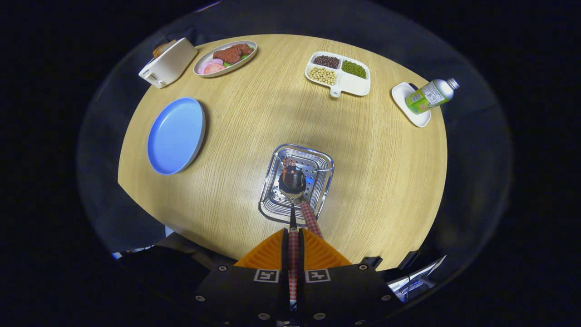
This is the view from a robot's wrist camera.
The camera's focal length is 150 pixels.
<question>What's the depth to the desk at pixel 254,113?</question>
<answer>The desk at pixel 254,113 has a depth from the camera of 27.3 centimeters.</answer>
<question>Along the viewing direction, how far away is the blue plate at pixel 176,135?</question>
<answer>Along the camera's viewing axis, the blue plate at pixel 176,135 is 26.4 centimeters out.</answer>
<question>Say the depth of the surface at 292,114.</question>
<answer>Seen from the camera, the surface at 292,114 lies at a depth of 27.0 centimeters.</answer>
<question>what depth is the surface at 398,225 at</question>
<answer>The range from the camera to the surface at 398,225 is 24.7 centimeters.</answer>
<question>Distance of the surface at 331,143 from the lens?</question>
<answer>From the lens, the surface at 331,143 is about 26.3 centimeters away.</answer>
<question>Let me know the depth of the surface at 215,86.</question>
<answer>The surface at 215,86 is at a depth of 27.7 centimeters.</answer>
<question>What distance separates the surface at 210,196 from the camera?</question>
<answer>The depth of the surface at 210,196 is 26.7 centimeters.</answer>
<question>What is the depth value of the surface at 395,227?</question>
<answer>The surface at 395,227 lies at roughly 24.7 centimeters from the camera.</answer>
